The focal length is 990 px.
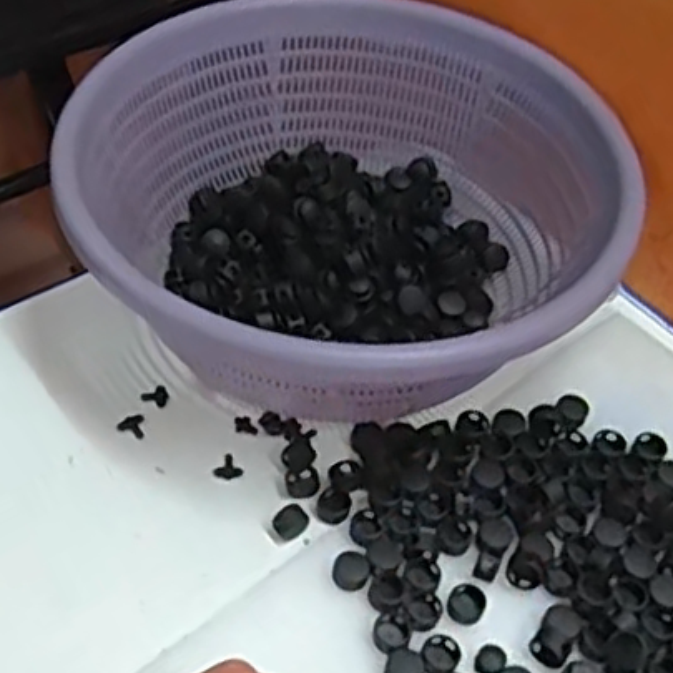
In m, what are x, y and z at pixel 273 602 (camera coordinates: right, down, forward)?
(-0.029, 0.123, 0.451)

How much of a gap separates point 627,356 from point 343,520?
0.20m

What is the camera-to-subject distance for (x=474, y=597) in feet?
1.49

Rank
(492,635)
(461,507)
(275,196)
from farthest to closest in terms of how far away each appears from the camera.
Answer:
(275,196)
(461,507)
(492,635)

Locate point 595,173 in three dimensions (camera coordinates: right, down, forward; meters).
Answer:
(0.136, -0.085, 0.541)

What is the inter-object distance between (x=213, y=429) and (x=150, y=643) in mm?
127

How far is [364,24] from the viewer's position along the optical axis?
62.2 centimetres

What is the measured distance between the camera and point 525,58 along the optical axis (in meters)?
0.58

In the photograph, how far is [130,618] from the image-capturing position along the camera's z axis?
0.45m

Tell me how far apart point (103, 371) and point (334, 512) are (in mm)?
152

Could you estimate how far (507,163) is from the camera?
62.2cm

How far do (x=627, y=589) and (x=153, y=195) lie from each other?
1.121ft

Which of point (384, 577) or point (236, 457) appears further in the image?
point (236, 457)

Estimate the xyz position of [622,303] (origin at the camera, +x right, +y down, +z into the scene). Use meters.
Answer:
(0.171, -0.019, 0.611)

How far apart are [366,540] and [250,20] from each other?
12.82 inches

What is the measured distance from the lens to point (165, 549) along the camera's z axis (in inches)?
18.68

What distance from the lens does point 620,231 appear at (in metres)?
0.48

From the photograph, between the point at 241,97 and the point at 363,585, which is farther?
the point at 241,97

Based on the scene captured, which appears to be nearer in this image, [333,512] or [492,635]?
[492,635]

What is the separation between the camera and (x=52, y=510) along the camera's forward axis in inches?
19.12

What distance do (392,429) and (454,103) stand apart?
222 millimetres

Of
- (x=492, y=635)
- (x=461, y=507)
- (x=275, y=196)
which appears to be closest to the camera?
(x=492, y=635)

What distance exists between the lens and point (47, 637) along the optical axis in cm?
43.6
